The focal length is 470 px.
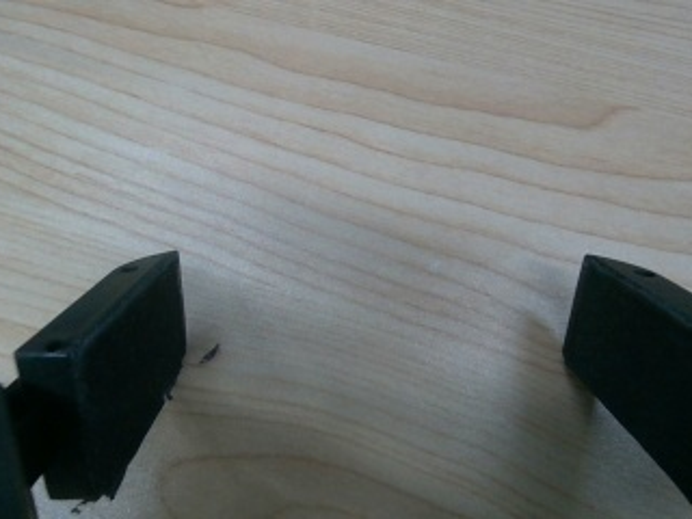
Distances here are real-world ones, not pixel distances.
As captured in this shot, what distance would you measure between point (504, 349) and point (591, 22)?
11.8cm

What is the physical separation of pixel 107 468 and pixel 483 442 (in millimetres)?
69

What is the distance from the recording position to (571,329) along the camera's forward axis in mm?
98

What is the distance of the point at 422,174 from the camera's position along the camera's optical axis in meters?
0.125

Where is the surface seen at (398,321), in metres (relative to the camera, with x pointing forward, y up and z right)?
(0.106, -0.014, 0.012)

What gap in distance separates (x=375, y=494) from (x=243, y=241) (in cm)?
6.3

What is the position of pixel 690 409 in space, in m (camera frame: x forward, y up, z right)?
(0.065, -0.020, 0.047)

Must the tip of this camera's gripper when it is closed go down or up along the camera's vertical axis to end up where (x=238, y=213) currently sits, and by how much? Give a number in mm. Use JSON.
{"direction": "up", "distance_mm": 18}

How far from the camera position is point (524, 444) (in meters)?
0.095

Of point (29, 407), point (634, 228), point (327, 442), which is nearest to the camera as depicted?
point (29, 407)

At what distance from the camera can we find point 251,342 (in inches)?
4.06

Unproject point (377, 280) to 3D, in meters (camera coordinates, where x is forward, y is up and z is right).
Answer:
(0.111, -0.005, 0.007)

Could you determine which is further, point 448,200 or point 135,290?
point 448,200

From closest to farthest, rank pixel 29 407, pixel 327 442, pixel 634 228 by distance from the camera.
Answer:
pixel 29 407 → pixel 327 442 → pixel 634 228

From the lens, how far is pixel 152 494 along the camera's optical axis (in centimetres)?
8.9

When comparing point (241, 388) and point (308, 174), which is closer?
point (241, 388)

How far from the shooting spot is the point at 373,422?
0.096 metres

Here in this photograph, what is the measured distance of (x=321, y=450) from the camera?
0.094 meters

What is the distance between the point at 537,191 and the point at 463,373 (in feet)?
0.175

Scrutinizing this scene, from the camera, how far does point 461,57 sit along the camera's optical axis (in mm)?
146

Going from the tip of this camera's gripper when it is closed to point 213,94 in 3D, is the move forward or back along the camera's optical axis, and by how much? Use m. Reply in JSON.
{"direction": "forward", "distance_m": 0.024}

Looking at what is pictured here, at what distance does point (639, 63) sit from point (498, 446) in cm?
12.5

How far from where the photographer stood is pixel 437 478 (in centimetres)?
9.2

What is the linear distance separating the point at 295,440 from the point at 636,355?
6.3 centimetres

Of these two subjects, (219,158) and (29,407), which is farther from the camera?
(219,158)

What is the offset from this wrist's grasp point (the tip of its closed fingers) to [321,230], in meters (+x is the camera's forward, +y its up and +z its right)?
(0.004, 0.014, -0.011)

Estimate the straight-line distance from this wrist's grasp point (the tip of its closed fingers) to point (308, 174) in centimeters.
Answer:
3.4
